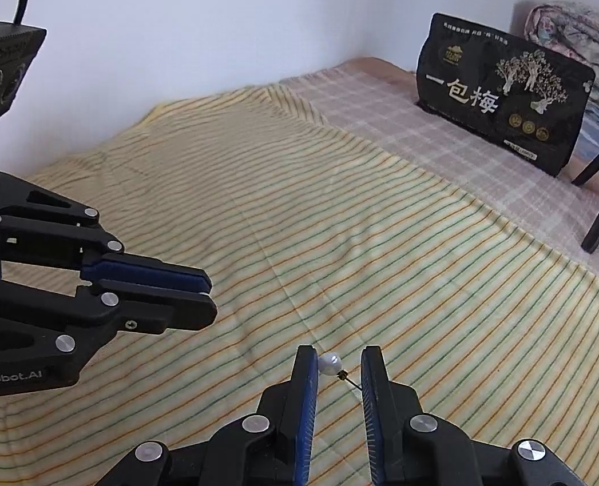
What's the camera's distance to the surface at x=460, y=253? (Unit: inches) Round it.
Roughly 10 in
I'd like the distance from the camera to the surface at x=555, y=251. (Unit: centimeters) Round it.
Roughly 24 cm
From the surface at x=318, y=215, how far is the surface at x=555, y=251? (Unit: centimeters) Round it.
Roughly 21 cm
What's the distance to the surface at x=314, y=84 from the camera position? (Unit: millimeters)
Roughly 514 mm
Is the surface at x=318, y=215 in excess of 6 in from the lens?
Yes
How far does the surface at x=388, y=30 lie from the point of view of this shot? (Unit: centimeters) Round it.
Roughly 58 cm
